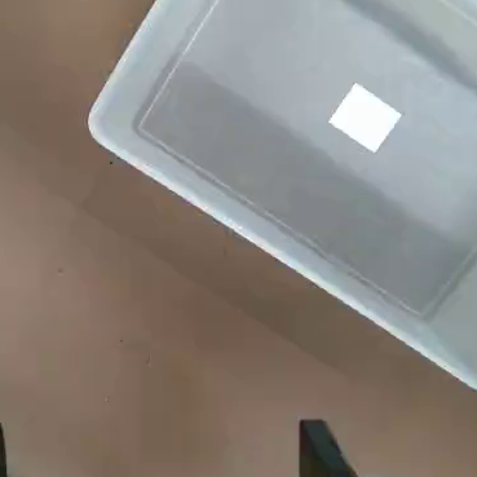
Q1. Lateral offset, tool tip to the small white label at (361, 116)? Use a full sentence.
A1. Centering the tool tip on the small white label at (361, 116) calls for a sideways translation of 14.7 cm right.

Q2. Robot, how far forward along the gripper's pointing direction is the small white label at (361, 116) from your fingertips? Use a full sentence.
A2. For the fingertips to be even with the small white label at (361, 116), the arm must advance 25.3 cm.

